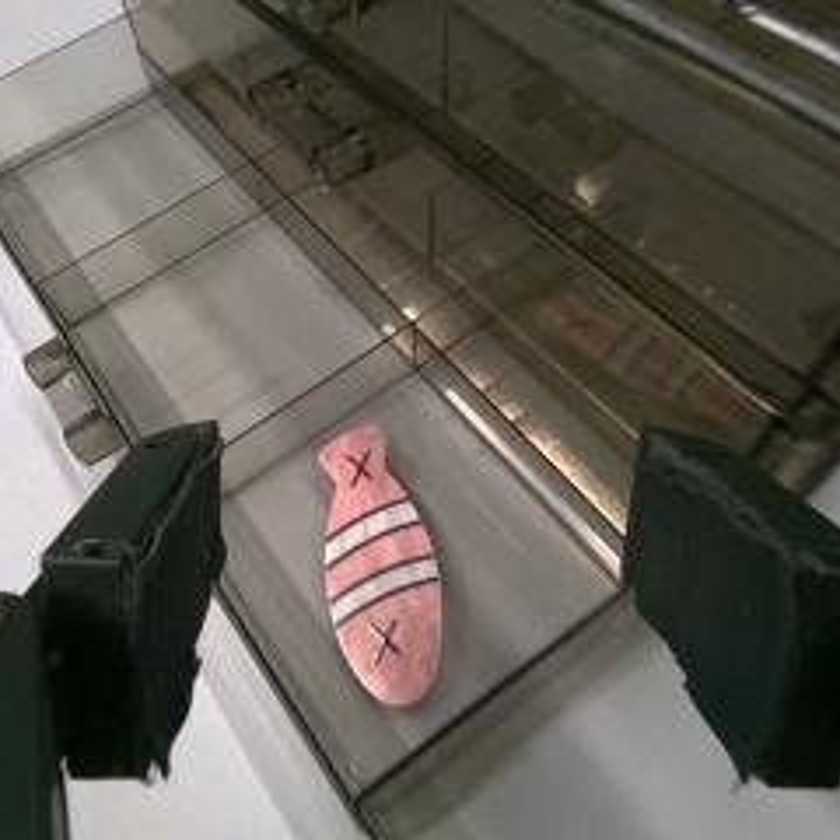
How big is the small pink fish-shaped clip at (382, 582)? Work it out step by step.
Real size ≈ 5.8 cm
Endpoints: (366, 429), (396, 704)
Size in the image = sqrt((396 - 366)^2 + (704 - 429)^2) = 277 px
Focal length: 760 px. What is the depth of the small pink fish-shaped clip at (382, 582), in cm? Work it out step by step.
Depth = focal length * real size / size in the image = 760 * 5.8 / 277 = 15.9 cm
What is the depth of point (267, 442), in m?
0.180
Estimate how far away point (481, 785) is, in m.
0.139
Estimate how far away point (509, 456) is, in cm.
17.2
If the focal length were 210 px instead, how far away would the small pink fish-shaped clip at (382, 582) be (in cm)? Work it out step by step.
Depth = focal length * real size / size in the image = 210 * 5.8 / 277 = 4.4 cm
